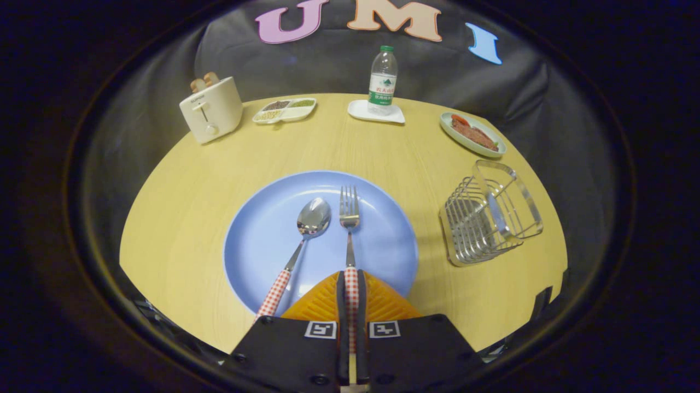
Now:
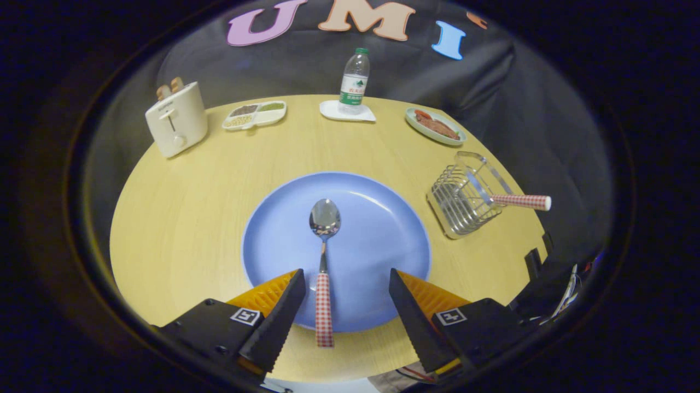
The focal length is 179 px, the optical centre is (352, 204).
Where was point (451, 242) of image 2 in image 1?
[453, 269]
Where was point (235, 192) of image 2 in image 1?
[245, 183]
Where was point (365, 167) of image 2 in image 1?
[378, 170]
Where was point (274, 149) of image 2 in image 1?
[292, 145]
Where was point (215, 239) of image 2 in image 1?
[217, 222]
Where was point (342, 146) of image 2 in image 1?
[360, 146]
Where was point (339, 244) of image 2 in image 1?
[320, 246]
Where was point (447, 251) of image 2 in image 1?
[444, 278]
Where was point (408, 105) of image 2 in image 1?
[445, 109]
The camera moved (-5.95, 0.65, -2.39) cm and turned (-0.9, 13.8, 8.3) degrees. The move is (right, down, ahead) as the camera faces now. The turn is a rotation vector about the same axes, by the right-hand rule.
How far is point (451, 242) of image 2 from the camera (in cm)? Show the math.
Match in image 1: (453, 269)
Lens distortion: too large to triangulate
Depth by eye: about 23.7 cm
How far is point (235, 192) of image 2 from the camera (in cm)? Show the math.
Match in image 1: (245, 183)
Lens distortion: too large to triangulate
Depth by eye: about 23.4 cm
